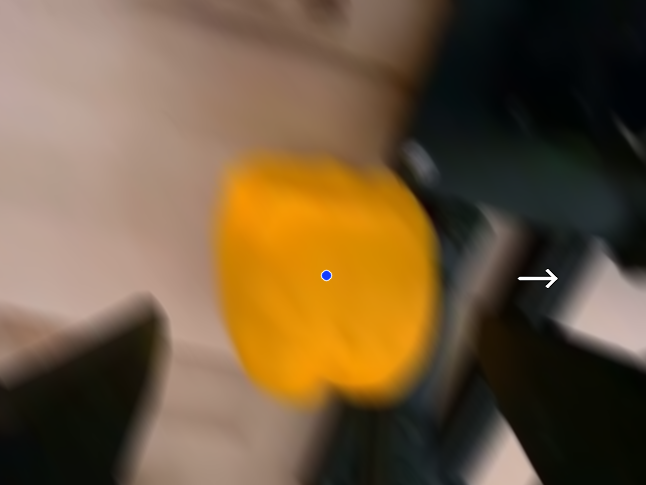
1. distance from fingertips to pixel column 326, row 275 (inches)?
approximately 0.7 inches
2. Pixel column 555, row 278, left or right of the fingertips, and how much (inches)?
right by 4.1 inches
